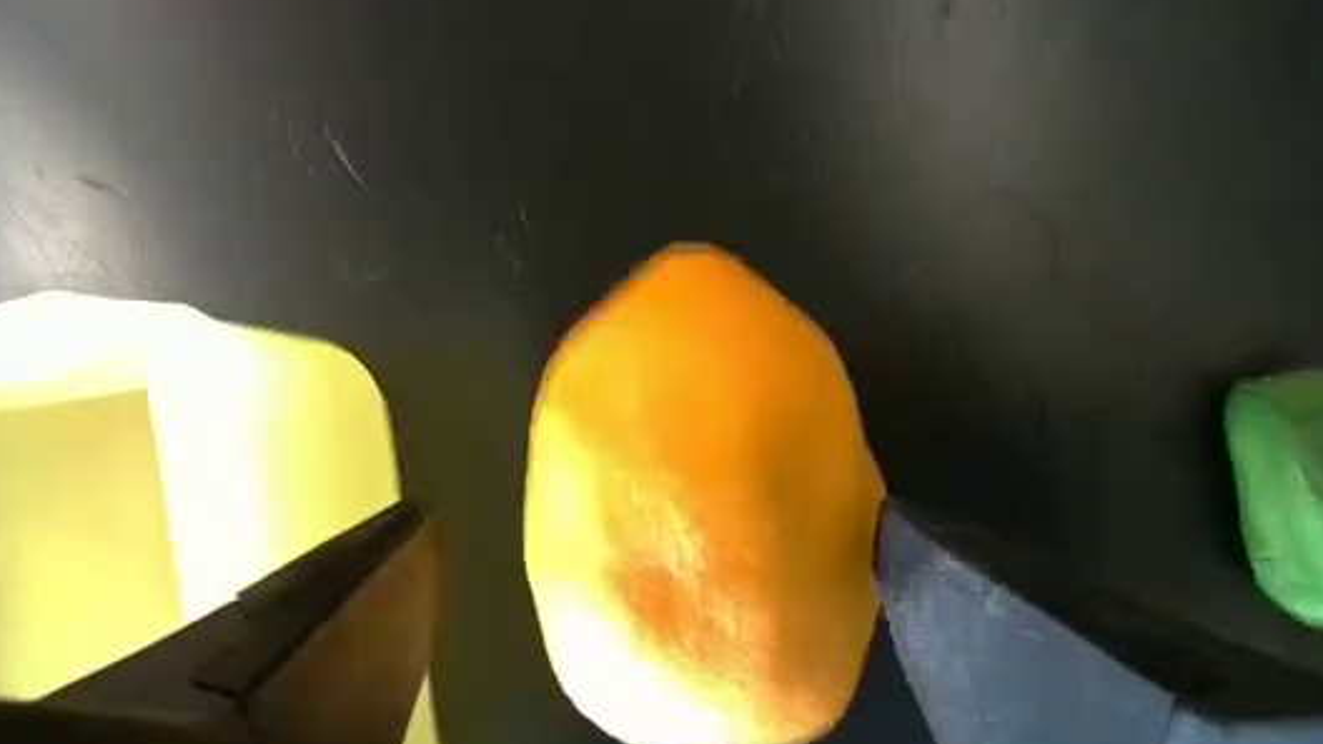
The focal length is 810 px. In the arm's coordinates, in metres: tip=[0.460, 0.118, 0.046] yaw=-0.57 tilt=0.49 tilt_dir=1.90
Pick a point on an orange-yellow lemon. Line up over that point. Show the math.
Orange-yellow lemon: pixel (705, 507)
Where the gripper would land: (669, 540)
Offset right in the picture: about 0.005 m
Offset up in the picture: about 0.005 m
Picture right, in the arm's axes = (cos(yaw), sin(yaw)) = (cos(-0.57), sin(-0.57)) = (0.842, -0.540)
Picture up, in the arm's axes = (-sin(yaw), cos(yaw)) = (0.540, 0.842)
Move = offset right * picture right + offset up * picture up = 0.005 * (0.842, -0.540) + 0.005 * (0.540, 0.842) = (0.007, 0.002) m
New position = tip + move = (0.460, 0.118) + (0.007, 0.002) = (0.467, 0.120) m
Distance to move = sqrt(0.007^2 + 0.002^2) = 0.007 m
Lined up before the move (within 0.02 m)? 0.007 < 0.02, so yes
